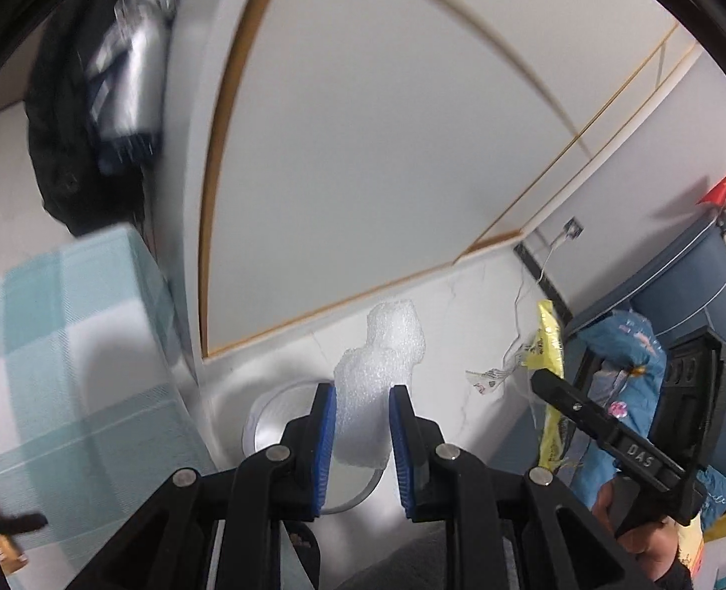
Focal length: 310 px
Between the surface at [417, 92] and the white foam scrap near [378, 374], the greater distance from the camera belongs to the surface at [417, 92].
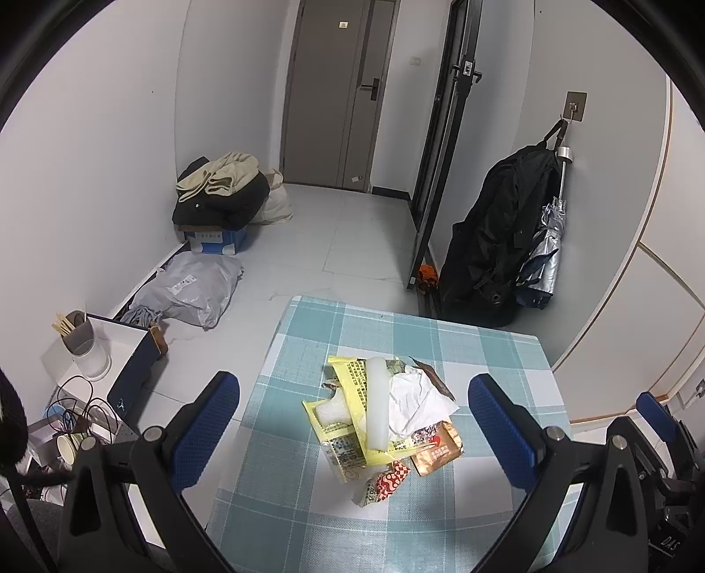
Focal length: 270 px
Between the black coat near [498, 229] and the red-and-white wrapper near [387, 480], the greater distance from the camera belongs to the black coat.
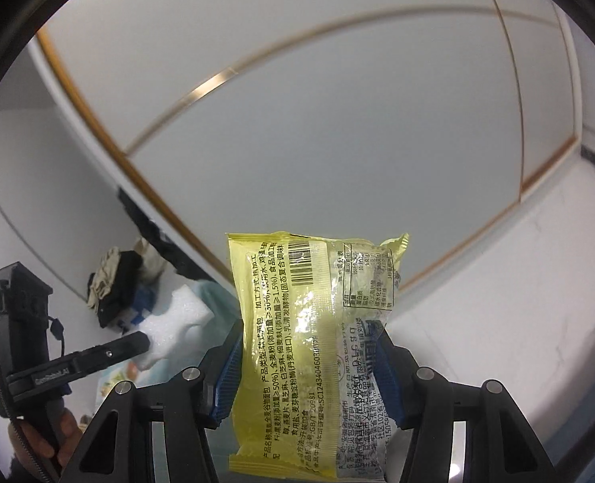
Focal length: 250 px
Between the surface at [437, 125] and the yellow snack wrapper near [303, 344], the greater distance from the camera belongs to the surface at [437, 125].
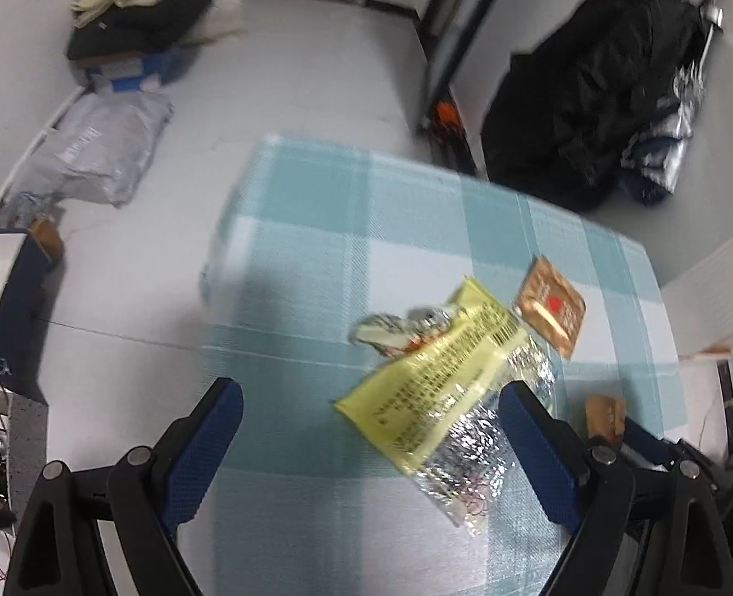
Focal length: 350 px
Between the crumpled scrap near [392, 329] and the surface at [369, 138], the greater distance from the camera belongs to the surface at [369, 138].
